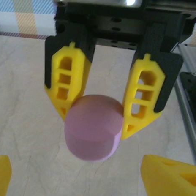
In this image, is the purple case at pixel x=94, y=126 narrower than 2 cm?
No
